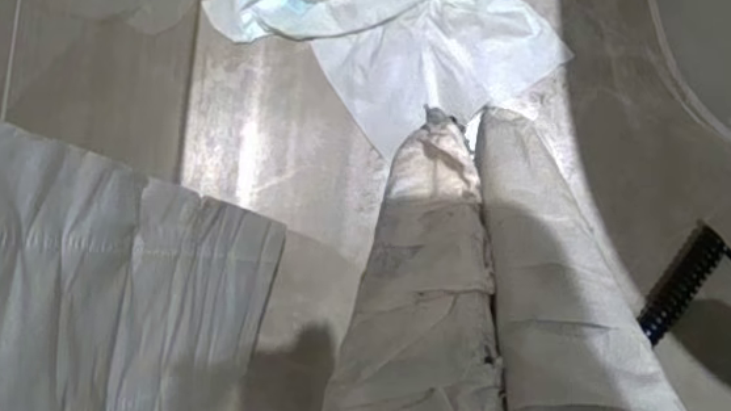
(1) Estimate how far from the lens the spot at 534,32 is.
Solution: around 25.9 inches
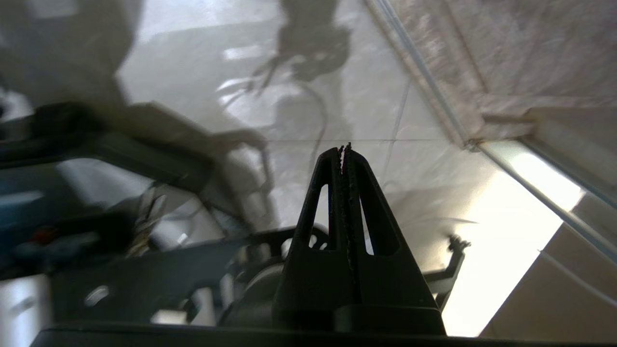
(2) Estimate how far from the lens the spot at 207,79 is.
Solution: around 25.0 inches
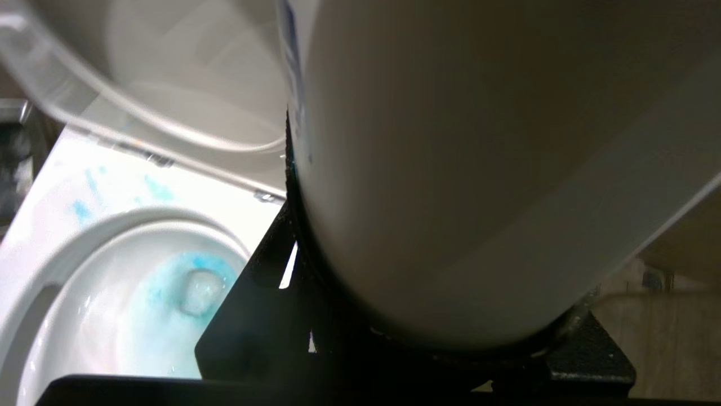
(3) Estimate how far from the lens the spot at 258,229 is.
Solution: around 19.0 inches
